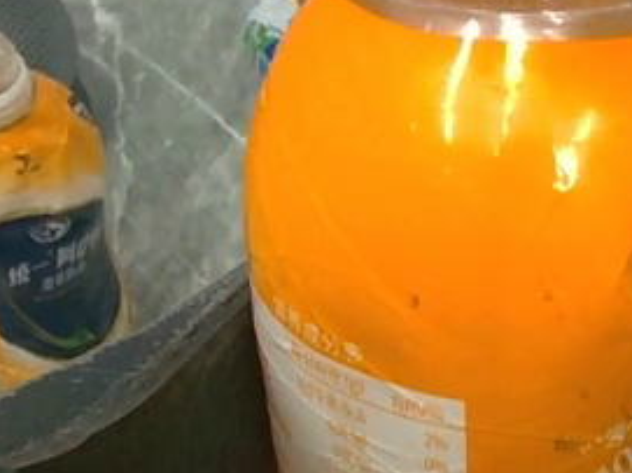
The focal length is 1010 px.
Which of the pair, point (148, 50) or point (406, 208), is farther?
point (148, 50)

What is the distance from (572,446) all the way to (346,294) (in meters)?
0.03

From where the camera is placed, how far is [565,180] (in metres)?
0.09

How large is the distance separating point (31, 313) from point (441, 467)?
36.5 cm

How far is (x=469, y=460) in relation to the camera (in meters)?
0.10

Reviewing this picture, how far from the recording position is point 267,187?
0.11 m

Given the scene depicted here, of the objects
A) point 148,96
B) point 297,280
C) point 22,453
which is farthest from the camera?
point 148,96

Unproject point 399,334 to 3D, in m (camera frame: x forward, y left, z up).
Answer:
(0.099, -0.008, -0.009)

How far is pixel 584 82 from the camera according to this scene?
0.09 metres

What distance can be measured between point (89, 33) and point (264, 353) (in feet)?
1.91

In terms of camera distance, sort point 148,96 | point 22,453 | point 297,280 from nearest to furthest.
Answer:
point 22,453 < point 297,280 < point 148,96

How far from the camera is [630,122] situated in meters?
0.09

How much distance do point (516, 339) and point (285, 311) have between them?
26 mm

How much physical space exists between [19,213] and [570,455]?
324 mm

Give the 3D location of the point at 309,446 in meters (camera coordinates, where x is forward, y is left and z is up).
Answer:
(0.118, 0.000, -0.023)

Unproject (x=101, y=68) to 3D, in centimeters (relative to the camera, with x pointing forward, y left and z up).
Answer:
(65.3, 12.5, 10.3)

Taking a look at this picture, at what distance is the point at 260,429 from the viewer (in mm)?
131

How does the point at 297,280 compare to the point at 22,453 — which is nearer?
the point at 22,453

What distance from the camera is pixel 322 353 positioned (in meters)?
0.11

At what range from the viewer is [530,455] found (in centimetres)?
10.2

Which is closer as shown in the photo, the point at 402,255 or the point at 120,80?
the point at 402,255

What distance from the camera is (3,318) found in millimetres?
449

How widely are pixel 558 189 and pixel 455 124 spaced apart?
11 millimetres
